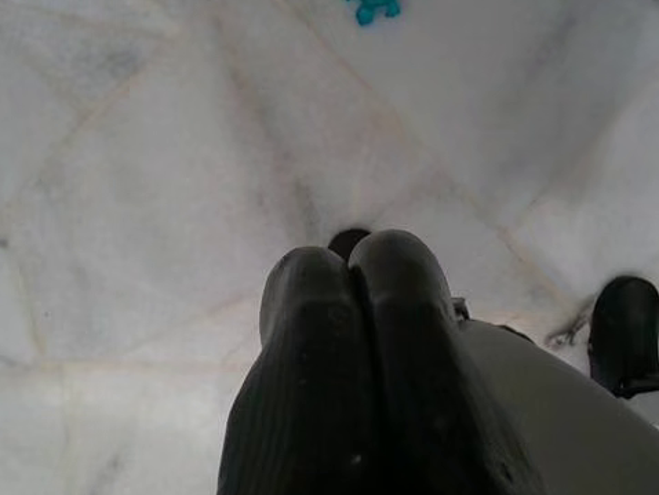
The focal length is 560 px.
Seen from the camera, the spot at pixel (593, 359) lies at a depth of 639 millimeters.
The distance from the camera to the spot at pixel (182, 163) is 619 millimeters.
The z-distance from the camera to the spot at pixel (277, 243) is 628 millimeters.
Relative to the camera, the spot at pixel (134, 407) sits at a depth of 648 millimeters.
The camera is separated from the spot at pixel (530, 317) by 640 millimeters.
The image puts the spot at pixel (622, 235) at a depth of 628 millimeters.
